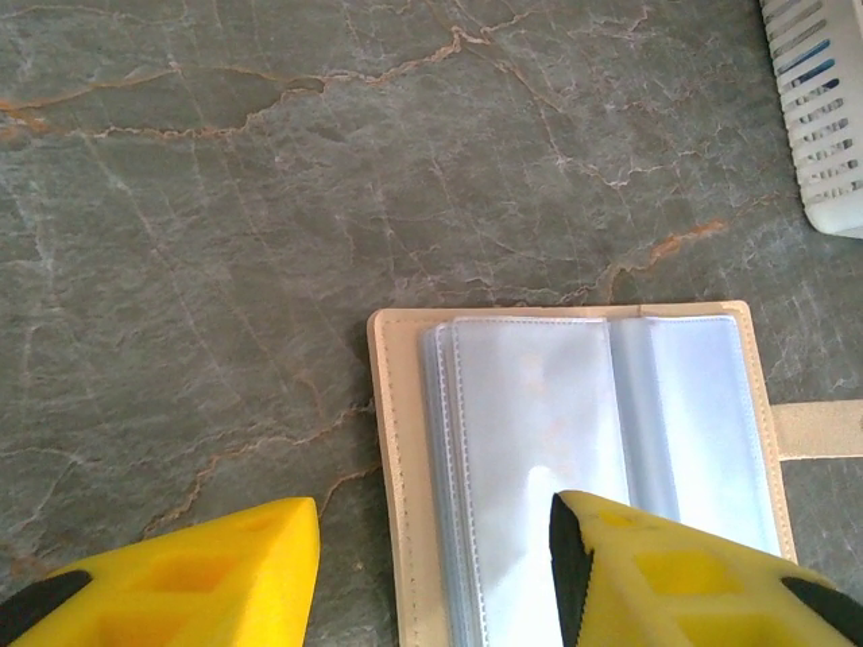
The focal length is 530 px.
Operator: Along the line the hand is pointing, how far ahead of the fingertips does the beige wallet lie? Use a full sentence.
Robot: In the pointing direction, the distance still to close between the jaws and the beige wallet is 9.8 centimeters.
Operator: lateral offset of the beige wallet from the gripper fingers? Use a full sentence.
Robot: The TCP must translate sideways to align with the beige wallet, by 14.9 centimeters to the right.
